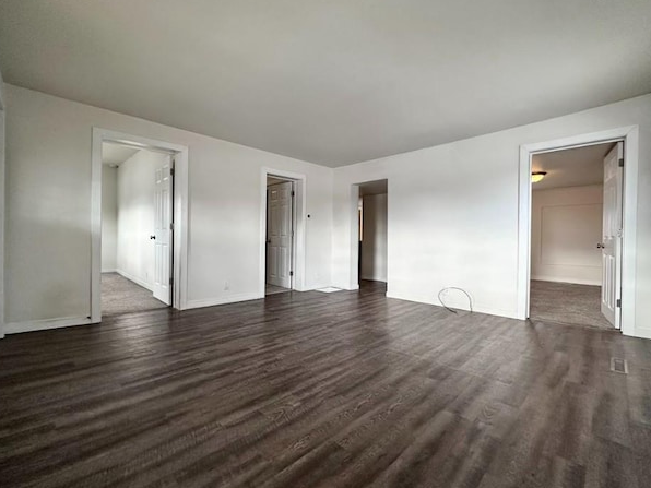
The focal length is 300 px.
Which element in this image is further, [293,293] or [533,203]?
[533,203]

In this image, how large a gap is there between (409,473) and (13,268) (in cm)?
404

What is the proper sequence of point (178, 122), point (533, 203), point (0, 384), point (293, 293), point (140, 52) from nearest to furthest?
1. point (0, 384)
2. point (140, 52)
3. point (178, 122)
4. point (293, 293)
5. point (533, 203)

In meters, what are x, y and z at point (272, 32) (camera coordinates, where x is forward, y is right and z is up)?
(2.16, -0.38, 1.51)

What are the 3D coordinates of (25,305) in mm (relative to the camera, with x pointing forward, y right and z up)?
(3137, -3123, -640)

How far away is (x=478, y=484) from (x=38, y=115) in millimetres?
4794

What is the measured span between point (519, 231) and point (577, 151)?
1877 millimetres

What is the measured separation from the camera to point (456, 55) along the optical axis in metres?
2.39

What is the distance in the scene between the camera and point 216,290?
4.59 metres

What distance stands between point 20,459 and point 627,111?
17.9 ft

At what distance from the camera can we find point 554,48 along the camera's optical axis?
2.29m

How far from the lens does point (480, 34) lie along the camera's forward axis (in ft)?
7.05

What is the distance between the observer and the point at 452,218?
4525mm

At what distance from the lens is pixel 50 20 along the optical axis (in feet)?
6.86

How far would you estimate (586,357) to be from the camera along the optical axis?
2.59 m

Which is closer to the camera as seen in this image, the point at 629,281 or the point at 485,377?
the point at 485,377

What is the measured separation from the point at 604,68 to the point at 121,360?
15.5ft

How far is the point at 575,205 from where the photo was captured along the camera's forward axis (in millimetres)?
7263

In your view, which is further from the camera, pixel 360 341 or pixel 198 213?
pixel 198 213

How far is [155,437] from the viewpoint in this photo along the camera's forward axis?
151 centimetres

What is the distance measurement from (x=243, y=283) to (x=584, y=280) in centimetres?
774

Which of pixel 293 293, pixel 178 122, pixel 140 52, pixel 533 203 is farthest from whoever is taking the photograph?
pixel 533 203

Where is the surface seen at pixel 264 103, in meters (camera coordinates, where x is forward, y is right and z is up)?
(3.29, -0.66, 1.53)
